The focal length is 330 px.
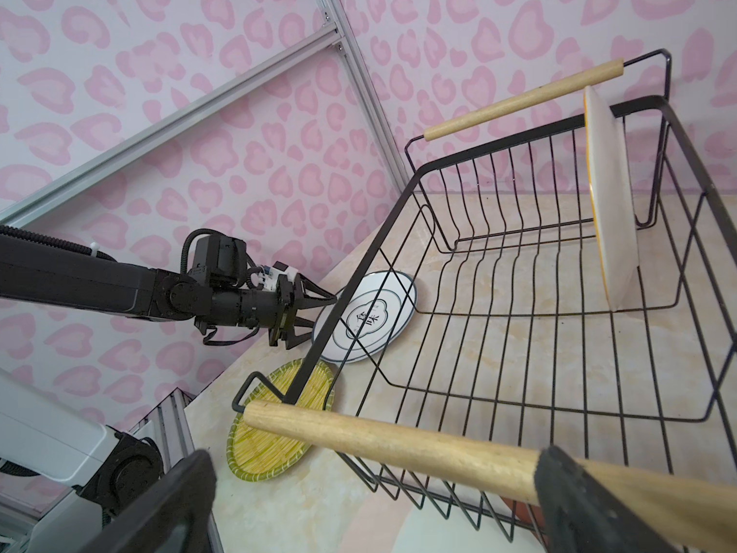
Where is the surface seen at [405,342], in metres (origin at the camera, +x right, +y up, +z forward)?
(0.056, -0.094, 0.491)

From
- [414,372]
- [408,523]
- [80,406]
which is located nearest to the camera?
[408,523]

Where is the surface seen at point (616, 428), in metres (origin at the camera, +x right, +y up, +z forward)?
(0.224, -0.128, 0.289)

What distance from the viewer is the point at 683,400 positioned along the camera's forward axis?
0.922ft

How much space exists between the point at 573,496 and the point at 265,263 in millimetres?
760

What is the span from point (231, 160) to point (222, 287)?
314 mm

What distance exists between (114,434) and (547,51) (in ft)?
2.492

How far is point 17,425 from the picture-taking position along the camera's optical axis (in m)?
0.309

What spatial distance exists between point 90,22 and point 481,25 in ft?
2.085

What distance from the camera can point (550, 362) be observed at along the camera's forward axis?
1.191 feet

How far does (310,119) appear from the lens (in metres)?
0.768

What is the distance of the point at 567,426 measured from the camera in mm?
308

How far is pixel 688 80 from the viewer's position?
41.2 cm

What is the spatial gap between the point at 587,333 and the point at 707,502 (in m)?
0.327

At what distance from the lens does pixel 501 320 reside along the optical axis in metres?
0.436

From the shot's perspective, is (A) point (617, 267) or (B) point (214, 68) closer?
(A) point (617, 267)

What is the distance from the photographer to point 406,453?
0.152 meters

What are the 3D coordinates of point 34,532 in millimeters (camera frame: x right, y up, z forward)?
(-580, -416, 563)

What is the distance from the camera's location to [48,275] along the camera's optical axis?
1.098 feet

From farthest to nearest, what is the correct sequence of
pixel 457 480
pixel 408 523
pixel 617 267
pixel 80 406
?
pixel 80 406
pixel 408 523
pixel 617 267
pixel 457 480

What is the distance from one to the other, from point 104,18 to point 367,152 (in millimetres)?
546

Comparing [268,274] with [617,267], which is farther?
[268,274]

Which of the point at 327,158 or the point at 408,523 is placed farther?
the point at 327,158
